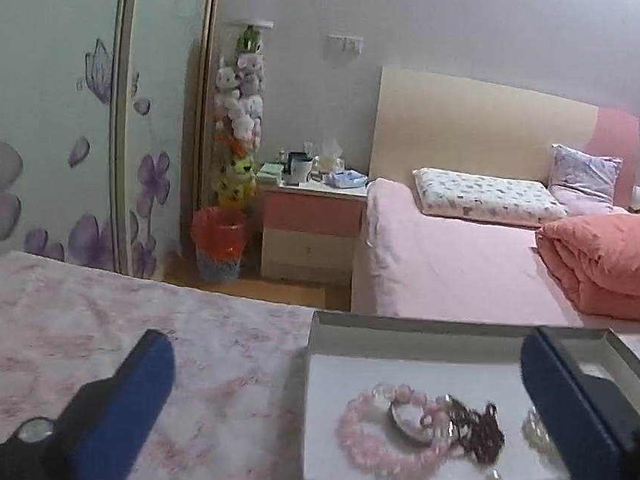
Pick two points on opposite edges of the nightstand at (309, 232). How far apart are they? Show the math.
True span ≈ 46.5 cm
Endpoints: (305, 281), (314, 182)
Span in pixels = sqrt((314 - 305)^2 + (281 - 182)^2) = 99 px
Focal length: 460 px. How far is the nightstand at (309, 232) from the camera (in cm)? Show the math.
Distance from the camera = focal length * true span / span in pixels = 460 * 46.5 / 99 = 216.1 cm
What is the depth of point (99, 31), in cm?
119.3
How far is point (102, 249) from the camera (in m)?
1.421
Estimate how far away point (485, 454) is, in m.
0.298
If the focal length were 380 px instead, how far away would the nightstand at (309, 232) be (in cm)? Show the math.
Distance from the camera = focal length * true span / span in pixels = 380 * 46.5 / 99 = 178.5 cm
